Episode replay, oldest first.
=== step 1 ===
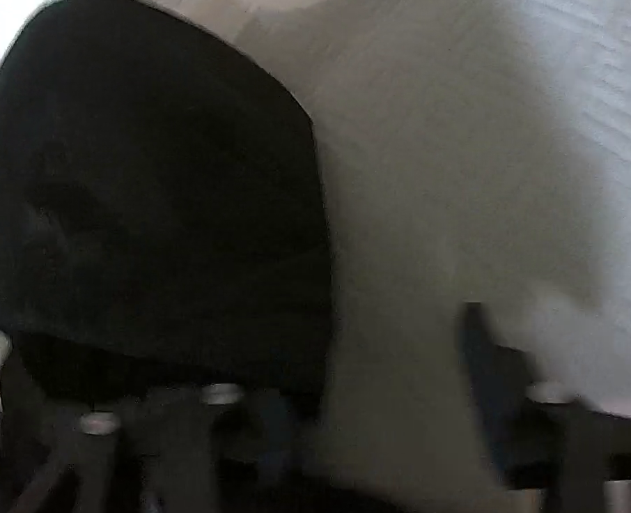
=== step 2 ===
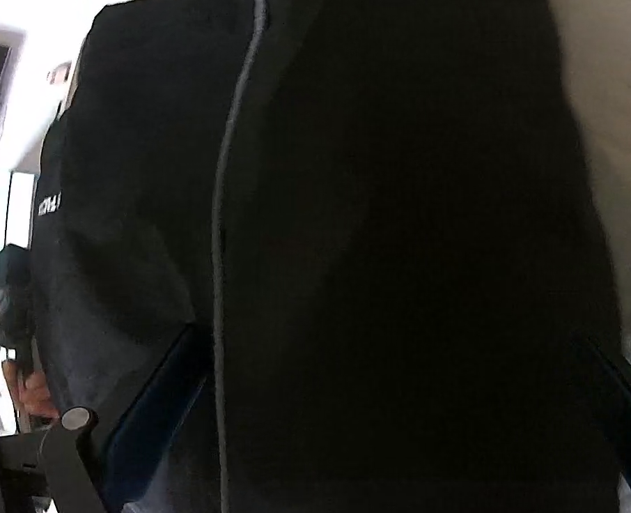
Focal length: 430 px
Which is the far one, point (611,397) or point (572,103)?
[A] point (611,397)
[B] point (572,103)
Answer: B
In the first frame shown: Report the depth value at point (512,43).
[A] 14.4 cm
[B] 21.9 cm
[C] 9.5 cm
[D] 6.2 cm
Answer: A
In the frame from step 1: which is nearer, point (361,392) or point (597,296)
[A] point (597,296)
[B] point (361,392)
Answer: A
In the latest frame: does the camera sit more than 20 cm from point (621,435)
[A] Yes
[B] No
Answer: B
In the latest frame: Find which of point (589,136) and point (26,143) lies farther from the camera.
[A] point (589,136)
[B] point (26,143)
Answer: B
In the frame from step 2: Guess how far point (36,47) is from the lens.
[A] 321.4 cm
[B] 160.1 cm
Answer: B
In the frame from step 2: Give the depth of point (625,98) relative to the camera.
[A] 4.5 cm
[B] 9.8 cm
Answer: B
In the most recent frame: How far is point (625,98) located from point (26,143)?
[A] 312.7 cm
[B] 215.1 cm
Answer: B
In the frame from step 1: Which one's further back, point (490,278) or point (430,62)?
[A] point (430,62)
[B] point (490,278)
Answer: A
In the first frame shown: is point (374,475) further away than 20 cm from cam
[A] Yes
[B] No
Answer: B
